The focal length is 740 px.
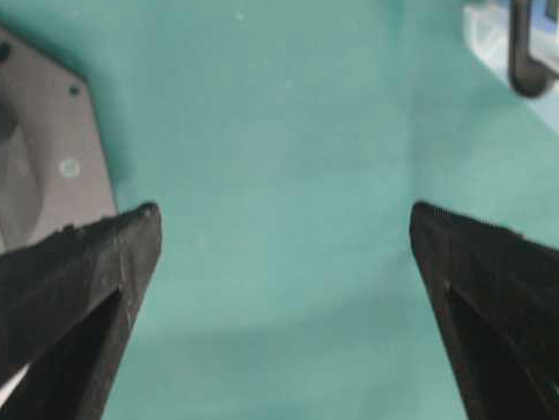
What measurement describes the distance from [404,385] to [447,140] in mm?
199

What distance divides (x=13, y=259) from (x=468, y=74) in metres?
0.36

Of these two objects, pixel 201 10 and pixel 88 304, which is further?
pixel 201 10

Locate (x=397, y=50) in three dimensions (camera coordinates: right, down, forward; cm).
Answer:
(6.8, -9.2, 42.2)

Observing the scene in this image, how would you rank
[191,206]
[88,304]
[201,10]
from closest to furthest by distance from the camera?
1. [88,304]
2. [201,10]
3. [191,206]

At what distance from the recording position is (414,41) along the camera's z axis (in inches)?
16.58

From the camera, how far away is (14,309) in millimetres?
98

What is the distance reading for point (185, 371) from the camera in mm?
521

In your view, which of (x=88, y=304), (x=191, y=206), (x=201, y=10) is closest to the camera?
(x=88, y=304)

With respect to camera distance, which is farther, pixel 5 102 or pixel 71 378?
pixel 5 102

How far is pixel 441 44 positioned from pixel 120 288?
0.33 m

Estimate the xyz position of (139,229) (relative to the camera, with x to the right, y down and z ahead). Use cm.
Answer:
(-2.8, 0.4, 14.9)

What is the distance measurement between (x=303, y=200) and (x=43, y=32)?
7.18 inches

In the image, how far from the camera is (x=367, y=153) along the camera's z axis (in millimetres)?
453

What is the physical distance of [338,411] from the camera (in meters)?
0.56

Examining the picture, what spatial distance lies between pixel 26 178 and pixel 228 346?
0.606ft

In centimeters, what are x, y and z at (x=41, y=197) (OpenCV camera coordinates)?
(-13.8, -0.7, 42.5)

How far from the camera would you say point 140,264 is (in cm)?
15.2

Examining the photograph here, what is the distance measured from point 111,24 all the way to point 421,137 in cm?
19.6

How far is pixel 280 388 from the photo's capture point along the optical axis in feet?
1.77

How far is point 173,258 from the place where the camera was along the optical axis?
0.47 metres

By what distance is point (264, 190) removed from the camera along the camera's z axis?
456mm

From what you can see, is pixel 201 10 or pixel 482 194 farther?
pixel 482 194
